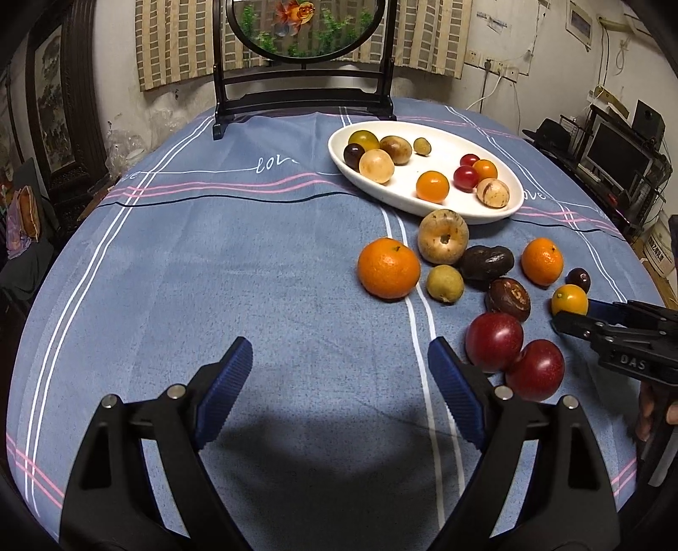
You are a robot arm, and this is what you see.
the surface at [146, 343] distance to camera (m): 0.144
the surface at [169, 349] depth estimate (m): 0.144
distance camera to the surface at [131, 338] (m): 0.145
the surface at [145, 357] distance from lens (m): 0.137
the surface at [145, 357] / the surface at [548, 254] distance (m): 0.337
